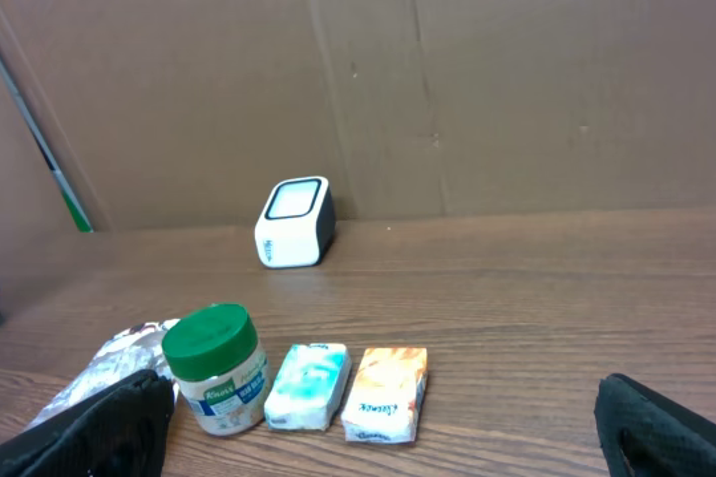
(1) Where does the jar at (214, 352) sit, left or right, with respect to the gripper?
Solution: From what I can see, left.
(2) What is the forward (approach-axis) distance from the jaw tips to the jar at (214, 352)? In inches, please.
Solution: 6.6 inches along the approach axis.
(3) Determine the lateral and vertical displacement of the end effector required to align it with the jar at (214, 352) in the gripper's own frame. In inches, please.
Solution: It's 5.0 inches left and 5.1 inches down.
